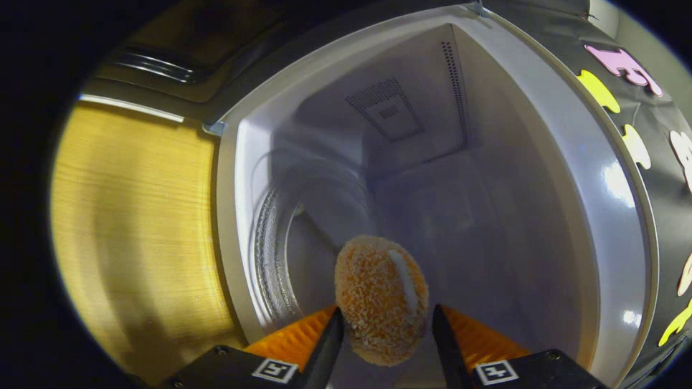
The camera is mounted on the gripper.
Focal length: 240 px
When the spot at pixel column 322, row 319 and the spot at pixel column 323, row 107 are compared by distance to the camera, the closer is the spot at pixel column 322, row 319.
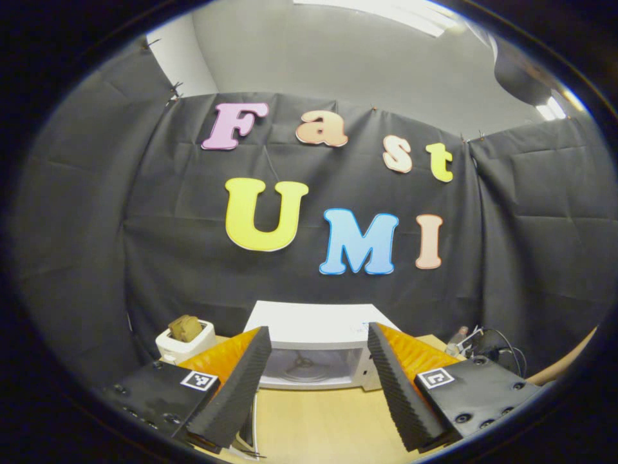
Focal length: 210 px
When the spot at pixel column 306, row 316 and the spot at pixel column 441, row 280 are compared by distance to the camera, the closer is the spot at pixel column 306, row 316.
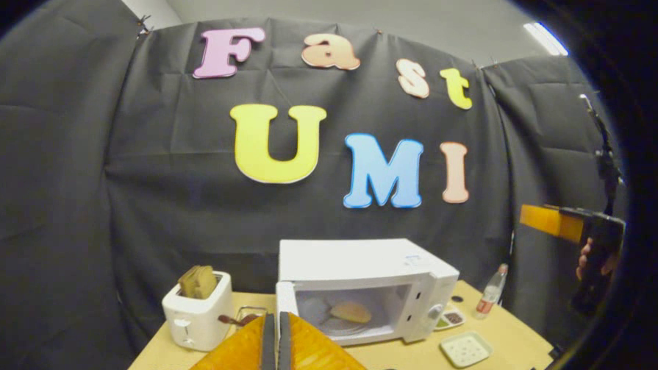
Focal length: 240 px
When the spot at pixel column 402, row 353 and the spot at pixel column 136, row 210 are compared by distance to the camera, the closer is the spot at pixel column 402, row 353.
